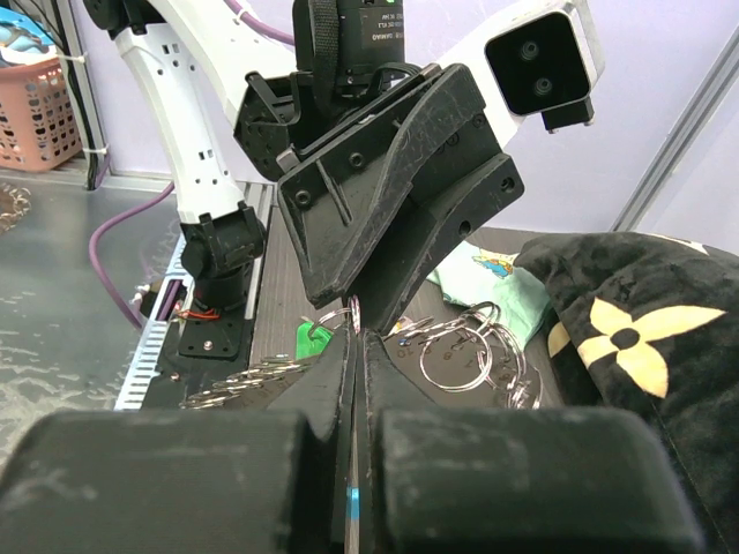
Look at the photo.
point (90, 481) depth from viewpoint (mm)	31
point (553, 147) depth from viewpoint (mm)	825
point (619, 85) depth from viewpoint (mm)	757
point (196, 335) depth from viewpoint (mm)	554
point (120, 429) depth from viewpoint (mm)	34
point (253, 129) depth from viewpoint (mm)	330
